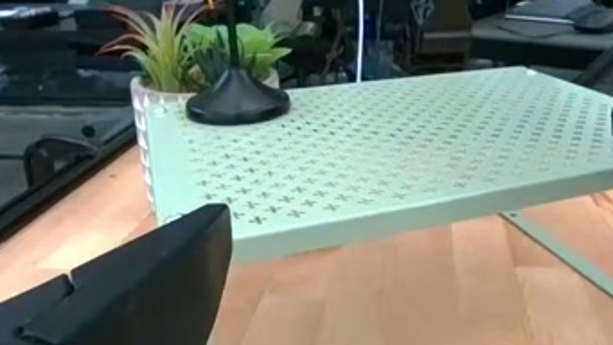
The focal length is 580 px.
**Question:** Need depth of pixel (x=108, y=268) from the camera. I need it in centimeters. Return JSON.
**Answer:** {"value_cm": 8.1}

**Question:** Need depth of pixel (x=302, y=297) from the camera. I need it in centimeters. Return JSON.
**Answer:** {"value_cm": 43.4}

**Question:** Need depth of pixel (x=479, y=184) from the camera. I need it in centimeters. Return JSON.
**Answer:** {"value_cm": 27.2}

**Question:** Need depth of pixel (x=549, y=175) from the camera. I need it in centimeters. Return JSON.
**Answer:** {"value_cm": 27.8}

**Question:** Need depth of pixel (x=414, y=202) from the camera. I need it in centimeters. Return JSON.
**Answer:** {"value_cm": 25.6}

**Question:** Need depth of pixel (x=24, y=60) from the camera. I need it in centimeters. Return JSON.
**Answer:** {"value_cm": 365.5}

